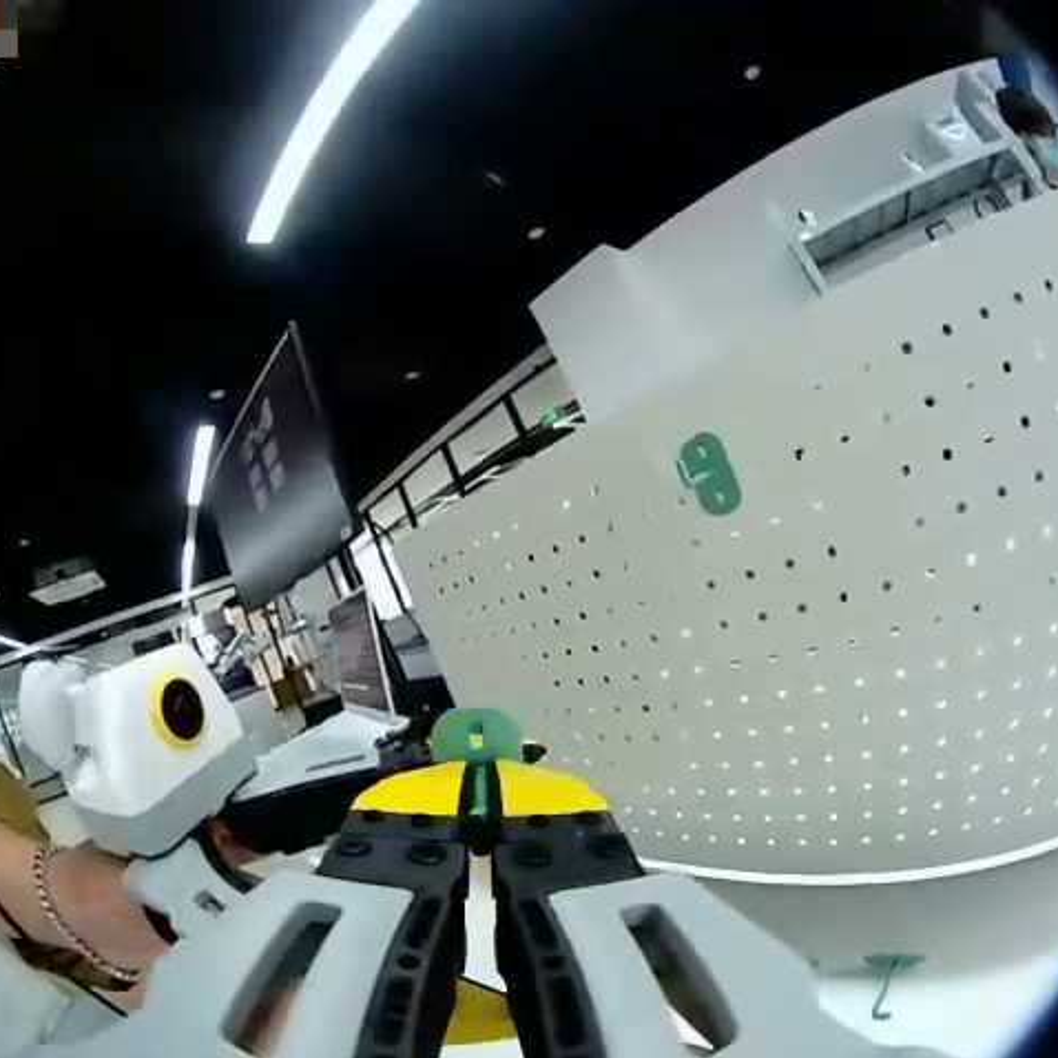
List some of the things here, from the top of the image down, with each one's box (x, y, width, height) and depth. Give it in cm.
- black monitor: [208, 325, 148, 284]; 77.0 cm
- black monitor: [328, 589, 66, 124]; 88.3 cm

